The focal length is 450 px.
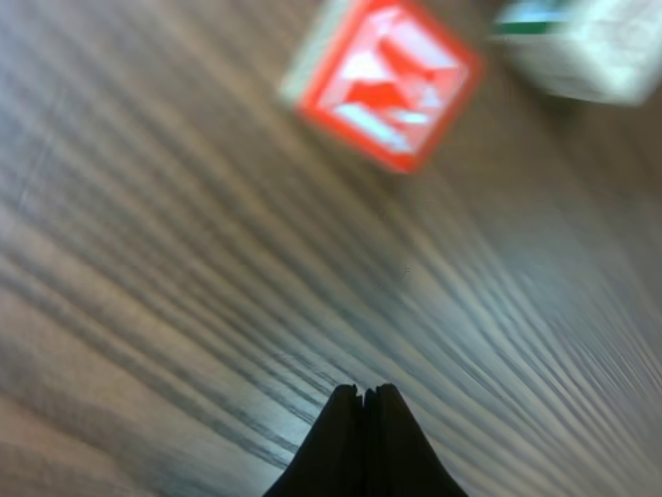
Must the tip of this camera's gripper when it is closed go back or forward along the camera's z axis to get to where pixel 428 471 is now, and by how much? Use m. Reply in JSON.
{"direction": "back", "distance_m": 0.036}

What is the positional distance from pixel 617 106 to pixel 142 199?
15.5 cm

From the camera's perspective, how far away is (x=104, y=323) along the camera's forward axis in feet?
0.44

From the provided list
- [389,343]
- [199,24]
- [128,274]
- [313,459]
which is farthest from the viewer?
[389,343]

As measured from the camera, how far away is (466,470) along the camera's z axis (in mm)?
204

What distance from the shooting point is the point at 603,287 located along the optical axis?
0.589ft

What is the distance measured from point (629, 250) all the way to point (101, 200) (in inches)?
7.54

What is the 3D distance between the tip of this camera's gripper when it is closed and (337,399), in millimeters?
14

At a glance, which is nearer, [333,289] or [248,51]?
[248,51]

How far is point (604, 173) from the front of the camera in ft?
0.51

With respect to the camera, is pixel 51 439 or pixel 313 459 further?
pixel 51 439

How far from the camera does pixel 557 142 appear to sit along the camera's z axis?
14.6 centimetres

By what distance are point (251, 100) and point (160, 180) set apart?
32 mm

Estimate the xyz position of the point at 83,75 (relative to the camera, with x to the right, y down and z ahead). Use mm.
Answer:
(-57, -40, 109)

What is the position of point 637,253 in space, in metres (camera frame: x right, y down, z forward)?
(0.129, 0.002, 0.177)

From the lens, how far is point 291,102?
12.1 cm

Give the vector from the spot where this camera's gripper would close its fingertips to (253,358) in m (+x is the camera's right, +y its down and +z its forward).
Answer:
(-0.033, 0.002, 0.056)

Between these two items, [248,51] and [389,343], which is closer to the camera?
[248,51]

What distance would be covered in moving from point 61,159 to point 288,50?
2.44 inches

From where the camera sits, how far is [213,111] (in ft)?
0.39

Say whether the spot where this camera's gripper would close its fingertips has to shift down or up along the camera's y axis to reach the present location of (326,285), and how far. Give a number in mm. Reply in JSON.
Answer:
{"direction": "up", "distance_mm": 22}

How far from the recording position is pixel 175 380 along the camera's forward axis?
0.15m

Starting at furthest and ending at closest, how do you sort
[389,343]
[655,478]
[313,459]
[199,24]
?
[655,478] → [389,343] → [199,24] → [313,459]

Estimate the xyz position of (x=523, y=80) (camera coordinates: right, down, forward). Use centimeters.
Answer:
(6.0, -5.2, 13.5)

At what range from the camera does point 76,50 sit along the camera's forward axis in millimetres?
106

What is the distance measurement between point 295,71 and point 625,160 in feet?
0.41

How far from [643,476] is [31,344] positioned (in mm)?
318
